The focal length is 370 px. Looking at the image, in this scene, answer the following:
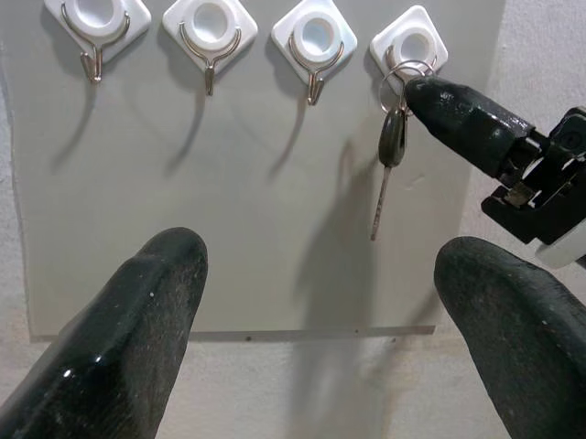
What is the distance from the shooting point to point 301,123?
243 mm

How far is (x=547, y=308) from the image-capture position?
0.065 meters

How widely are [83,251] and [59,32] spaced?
130 millimetres

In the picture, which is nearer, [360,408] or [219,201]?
[219,201]

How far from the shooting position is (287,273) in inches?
10.66

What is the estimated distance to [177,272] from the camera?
77 mm

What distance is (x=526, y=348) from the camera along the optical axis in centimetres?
6.7

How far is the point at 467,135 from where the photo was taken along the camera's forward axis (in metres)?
0.185

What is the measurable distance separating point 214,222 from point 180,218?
22 mm

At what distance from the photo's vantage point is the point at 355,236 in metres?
0.272

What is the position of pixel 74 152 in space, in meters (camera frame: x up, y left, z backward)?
(0.040, 0.134, -0.224)

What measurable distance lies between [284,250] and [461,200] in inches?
5.47

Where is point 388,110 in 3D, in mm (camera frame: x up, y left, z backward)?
(73, -62, -250)

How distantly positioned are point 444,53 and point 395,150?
7.2 cm

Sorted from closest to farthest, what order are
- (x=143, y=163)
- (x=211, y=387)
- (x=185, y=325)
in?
(x=185, y=325)
(x=143, y=163)
(x=211, y=387)

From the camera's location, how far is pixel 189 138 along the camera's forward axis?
0.765ft

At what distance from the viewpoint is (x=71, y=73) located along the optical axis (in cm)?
21.1

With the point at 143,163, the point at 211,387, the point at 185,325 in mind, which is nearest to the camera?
the point at 185,325

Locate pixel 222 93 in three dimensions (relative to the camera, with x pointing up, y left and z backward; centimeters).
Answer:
(7.7, 4.6, -22.9)

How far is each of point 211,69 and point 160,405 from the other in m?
0.197

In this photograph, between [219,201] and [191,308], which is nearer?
[191,308]

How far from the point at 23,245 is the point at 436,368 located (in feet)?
1.088
